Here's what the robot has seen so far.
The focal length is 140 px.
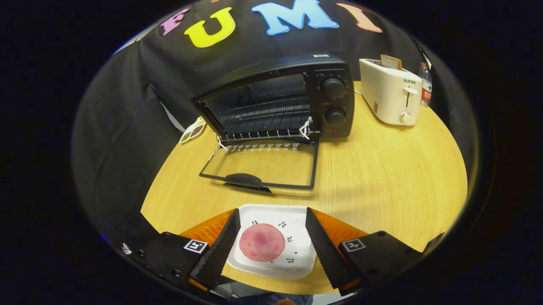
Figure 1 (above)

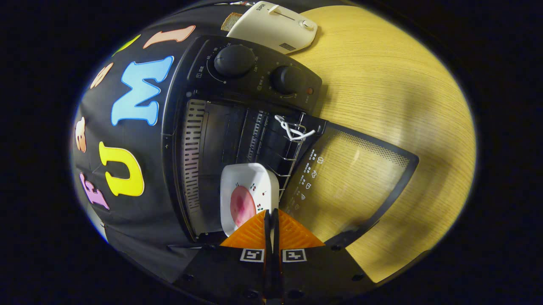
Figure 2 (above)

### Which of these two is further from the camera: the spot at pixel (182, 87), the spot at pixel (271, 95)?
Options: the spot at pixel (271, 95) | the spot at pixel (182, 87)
the spot at pixel (271, 95)

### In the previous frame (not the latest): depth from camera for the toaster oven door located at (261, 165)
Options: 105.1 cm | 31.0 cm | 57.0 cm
31.0 cm

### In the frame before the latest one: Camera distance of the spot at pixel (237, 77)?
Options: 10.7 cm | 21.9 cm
21.9 cm

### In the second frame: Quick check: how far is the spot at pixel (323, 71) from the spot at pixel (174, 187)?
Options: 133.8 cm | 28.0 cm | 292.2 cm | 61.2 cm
28.0 cm

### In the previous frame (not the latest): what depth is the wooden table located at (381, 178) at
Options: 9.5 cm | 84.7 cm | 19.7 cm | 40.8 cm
19.7 cm

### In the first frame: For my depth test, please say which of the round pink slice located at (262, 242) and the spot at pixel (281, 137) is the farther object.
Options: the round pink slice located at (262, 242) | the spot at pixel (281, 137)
the spot at pixel (281, 137)

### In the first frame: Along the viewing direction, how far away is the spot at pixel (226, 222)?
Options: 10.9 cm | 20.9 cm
10.9 cm

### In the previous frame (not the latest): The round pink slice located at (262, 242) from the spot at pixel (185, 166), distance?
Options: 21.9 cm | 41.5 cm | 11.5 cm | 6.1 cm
41.5 cm

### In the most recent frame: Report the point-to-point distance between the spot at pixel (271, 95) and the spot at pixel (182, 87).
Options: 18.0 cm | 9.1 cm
9.1 cm

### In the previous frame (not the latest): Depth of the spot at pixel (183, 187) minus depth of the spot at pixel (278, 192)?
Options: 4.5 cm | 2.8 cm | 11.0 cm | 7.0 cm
11.0 cm

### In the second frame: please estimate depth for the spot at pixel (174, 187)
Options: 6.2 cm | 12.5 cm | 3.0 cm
12.5 cm

